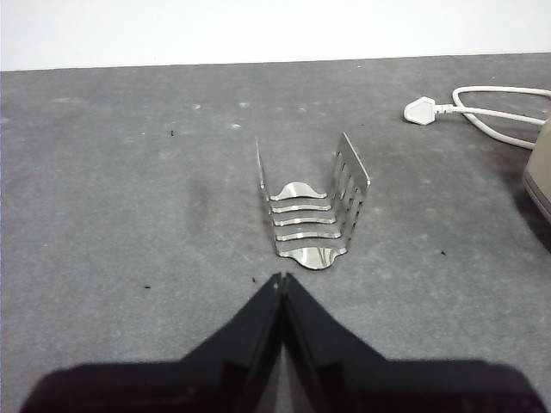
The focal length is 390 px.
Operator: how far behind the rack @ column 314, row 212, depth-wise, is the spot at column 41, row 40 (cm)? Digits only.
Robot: 29.4
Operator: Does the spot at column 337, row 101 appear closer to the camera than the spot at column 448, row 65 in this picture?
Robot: yes
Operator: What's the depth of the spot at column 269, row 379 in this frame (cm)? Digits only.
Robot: 10.0
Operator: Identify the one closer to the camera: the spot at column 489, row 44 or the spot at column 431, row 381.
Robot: spot at column 431, row 381
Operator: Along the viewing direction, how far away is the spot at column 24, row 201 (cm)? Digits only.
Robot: 34.6
